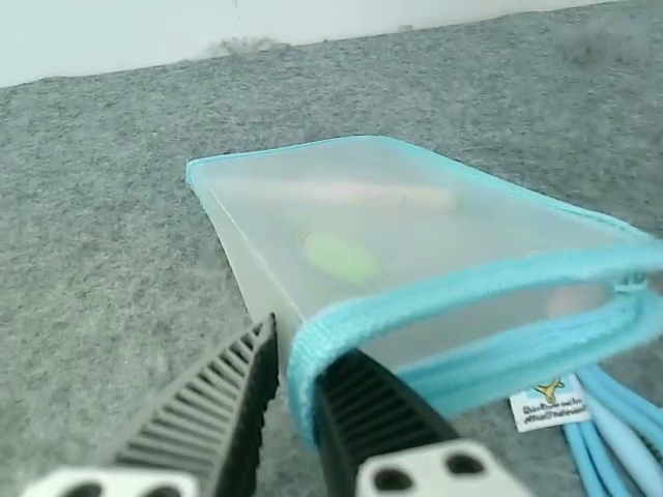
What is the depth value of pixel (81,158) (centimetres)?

27.8 centimetres or so.

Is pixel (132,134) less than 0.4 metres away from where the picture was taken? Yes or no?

yes

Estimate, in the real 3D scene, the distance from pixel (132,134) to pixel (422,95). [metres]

Estimated: 0.187 metres.

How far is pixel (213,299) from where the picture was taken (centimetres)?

21.2 centimetres, roughly.

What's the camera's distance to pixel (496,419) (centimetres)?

The camera is 17.7 centimetres from pixel (496,419).

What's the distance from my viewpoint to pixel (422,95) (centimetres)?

Its depth is about 30.7 centimetres.

